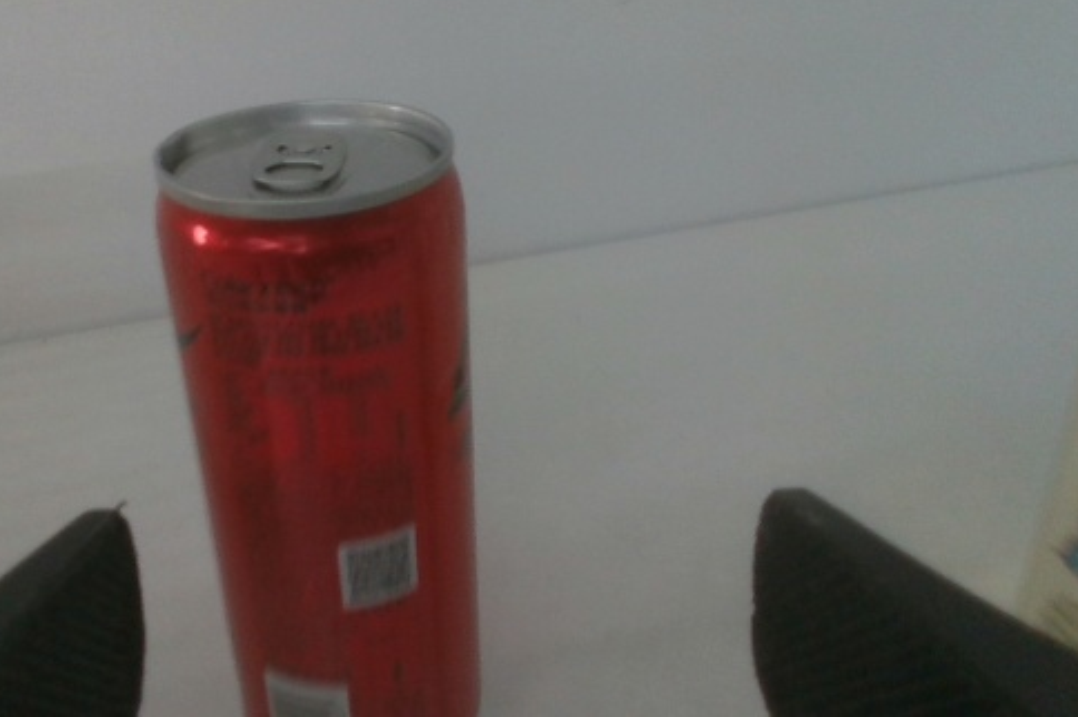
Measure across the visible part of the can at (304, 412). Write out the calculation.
Actual span ≈ 5.1 cm
Endpoints: (191, 417), (472, 406)
Span in the image = sqrt((472 - 191)^2 + (417 - 406)^2) = 281 px
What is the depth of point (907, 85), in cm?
47.2
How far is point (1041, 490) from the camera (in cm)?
30.7
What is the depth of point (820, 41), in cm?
45.1
